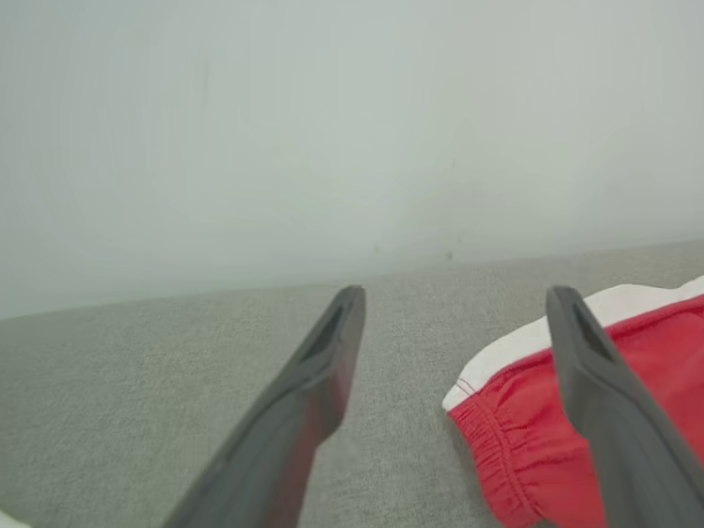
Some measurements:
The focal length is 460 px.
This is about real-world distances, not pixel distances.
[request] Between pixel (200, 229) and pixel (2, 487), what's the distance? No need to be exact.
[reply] About 31 centimetres apart.
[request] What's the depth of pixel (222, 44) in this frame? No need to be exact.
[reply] It's 43 centimetres away.
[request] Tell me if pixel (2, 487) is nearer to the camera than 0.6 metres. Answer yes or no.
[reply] Yes
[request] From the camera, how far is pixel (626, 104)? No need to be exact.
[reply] It's 47 centimetres away.
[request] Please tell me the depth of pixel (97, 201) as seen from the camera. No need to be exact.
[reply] Roughly 50 centimetres.
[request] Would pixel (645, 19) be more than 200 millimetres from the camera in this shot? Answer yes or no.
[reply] Yes
